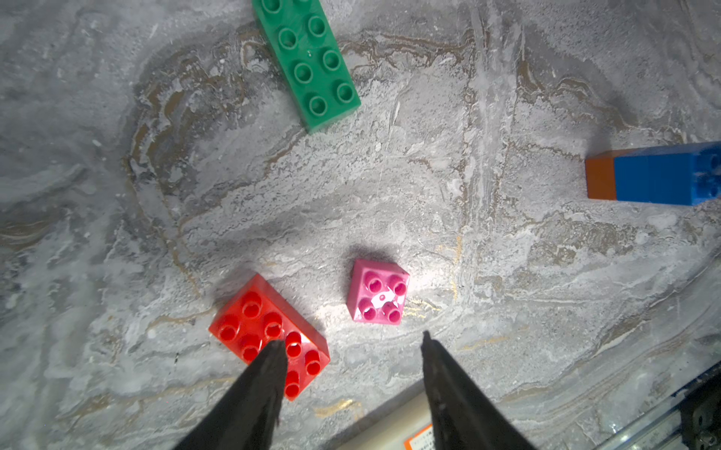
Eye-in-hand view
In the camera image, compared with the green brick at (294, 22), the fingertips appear lower.
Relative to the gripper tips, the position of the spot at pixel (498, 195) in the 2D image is higher.
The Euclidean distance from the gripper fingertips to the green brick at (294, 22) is 0.149 m.
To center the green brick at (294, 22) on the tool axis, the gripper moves 0.031 m left and 0.111 m up.
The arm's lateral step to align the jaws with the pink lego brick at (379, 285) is 0.014 m right.
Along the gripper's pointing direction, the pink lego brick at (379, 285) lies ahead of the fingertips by 0.053 m.
